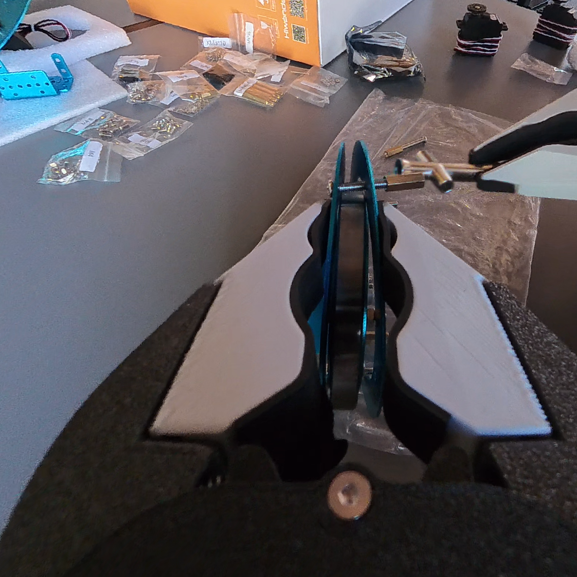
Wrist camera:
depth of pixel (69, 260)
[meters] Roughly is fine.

0.28 meters

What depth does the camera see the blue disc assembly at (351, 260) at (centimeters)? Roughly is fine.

12 centimeters

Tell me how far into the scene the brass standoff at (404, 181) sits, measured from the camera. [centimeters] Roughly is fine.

14 centimeters

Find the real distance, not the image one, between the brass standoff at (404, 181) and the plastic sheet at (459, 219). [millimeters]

150 millimeters

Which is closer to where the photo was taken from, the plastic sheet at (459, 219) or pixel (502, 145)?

pixel (502, 145)

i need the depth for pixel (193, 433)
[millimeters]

70 millimeters

